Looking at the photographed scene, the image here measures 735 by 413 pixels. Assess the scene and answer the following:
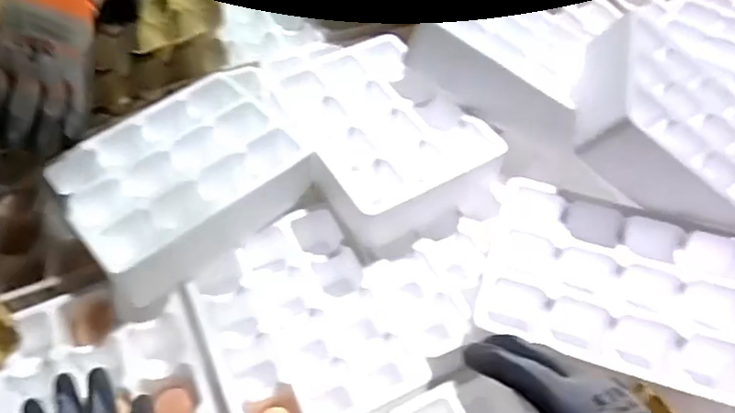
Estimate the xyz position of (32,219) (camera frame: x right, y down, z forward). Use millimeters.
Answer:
(-399, 16, 726)

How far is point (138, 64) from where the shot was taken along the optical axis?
741mm

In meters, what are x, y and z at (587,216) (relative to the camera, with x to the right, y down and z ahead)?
(0.227, 0.010, 0.629)

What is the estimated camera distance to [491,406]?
576 millimetres

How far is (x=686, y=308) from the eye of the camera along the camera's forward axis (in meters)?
0.57

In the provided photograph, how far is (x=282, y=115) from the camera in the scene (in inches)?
27.87

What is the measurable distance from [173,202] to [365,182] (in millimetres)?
202

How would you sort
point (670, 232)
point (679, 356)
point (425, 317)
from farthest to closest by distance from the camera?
point (425, 317) > point (670, 232) > point (679, 356)

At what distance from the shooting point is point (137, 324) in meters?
0.61

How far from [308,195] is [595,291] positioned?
0.33 m

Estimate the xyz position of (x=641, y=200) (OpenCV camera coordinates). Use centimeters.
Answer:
(28.1, -0.6, 62.5)

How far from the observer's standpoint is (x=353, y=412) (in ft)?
1.96

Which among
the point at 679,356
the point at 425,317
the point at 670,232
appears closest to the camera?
the point at 679,356

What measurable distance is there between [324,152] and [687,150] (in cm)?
37.1

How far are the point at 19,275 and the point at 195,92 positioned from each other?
0.926 feet

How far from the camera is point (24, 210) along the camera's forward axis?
72.2 cm

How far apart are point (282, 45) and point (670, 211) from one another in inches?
22.77

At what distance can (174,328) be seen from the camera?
0.62 metres

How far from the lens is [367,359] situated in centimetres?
65.6

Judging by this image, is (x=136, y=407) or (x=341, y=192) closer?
(x=136, y=407)

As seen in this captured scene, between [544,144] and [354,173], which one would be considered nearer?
[354,173]

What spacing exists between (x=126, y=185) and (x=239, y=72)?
0.26 meters

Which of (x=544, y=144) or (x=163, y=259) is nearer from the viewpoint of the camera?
(x=163, y=259)
